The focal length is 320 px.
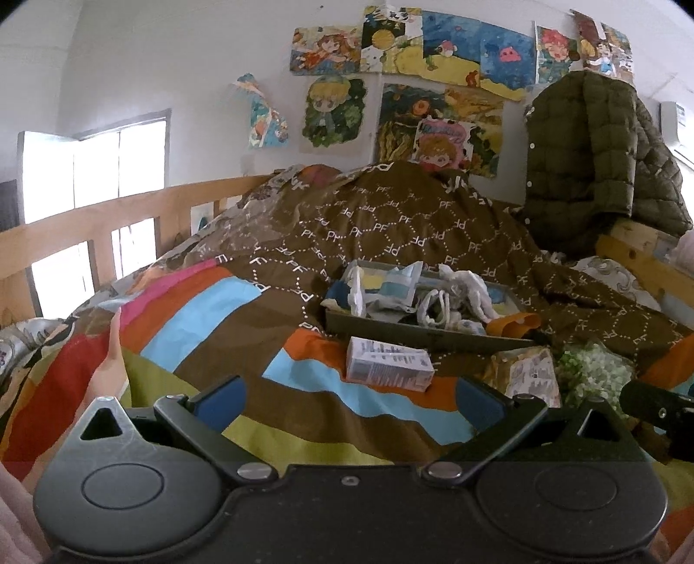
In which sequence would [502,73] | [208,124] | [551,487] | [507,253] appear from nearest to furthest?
[551,487]
[507,253]
[502,73]
[208,124]

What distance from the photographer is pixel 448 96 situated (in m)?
1.131

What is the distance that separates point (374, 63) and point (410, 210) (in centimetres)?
81.4

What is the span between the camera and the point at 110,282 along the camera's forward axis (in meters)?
0.458

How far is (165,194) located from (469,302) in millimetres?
653

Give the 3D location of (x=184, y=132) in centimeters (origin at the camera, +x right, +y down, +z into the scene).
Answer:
(-84.8, -85.4, 133.6)

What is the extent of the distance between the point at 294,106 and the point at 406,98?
1.598 ft

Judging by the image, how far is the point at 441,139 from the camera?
3.971 feet

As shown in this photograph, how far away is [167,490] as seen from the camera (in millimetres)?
48

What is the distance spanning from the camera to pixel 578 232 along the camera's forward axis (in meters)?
0.808

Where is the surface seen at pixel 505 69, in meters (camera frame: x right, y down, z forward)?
(0.669, -1.004, 1.027)

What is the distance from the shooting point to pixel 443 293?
1.844ft

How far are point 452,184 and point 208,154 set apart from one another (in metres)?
1.157

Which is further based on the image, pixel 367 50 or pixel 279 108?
pixel 279 108

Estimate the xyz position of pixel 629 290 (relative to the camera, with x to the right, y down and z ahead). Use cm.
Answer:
(66.8, -2.5, 56.9)

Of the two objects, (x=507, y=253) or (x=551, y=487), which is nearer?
(x=551, y=487)

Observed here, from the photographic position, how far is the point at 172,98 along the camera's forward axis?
49.83 inches

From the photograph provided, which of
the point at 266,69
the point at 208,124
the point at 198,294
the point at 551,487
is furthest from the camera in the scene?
the point at 208,124

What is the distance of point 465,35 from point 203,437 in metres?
1.590

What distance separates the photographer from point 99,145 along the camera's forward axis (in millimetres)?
1410

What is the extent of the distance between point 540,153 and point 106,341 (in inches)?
48.49

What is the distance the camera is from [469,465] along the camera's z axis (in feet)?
0.197

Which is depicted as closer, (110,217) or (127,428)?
(127,428)
